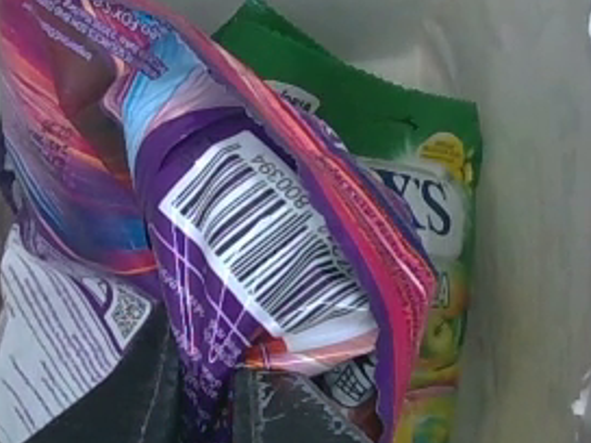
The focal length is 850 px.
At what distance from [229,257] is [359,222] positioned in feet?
0.06

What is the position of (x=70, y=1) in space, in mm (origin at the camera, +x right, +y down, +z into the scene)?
(-38, -37, 139)

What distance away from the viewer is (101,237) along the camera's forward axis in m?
0.14

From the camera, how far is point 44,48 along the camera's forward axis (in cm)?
14.2

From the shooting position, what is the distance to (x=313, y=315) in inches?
4.58

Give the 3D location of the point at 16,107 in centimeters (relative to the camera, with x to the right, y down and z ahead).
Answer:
(-5.0, -2.0, 14.8)

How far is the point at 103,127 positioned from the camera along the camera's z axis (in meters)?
0.14

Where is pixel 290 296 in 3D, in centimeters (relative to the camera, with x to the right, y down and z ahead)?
(-0.1, 1.0, 11.7)

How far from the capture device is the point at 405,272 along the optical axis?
121 mm

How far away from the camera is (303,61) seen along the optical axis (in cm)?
28.3

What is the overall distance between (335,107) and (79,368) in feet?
0.54

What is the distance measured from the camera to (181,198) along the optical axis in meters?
0.12

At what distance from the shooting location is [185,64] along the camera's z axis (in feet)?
0.43

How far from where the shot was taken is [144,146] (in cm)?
12.8
